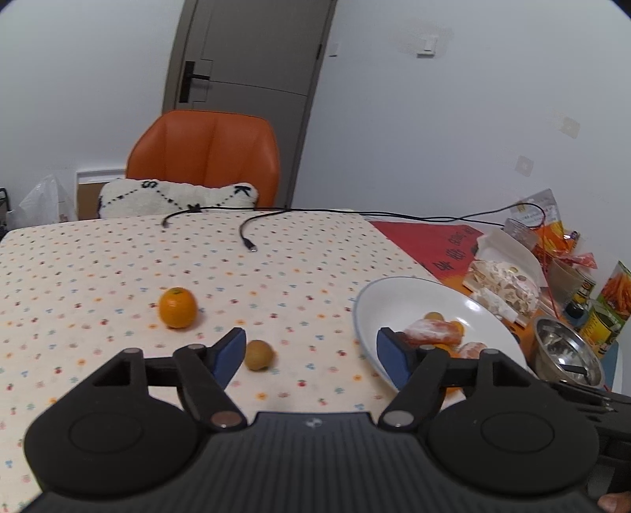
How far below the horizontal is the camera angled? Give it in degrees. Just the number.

27

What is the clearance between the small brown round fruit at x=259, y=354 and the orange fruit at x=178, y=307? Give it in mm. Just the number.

61

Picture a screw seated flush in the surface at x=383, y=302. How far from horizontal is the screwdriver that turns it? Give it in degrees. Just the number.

49

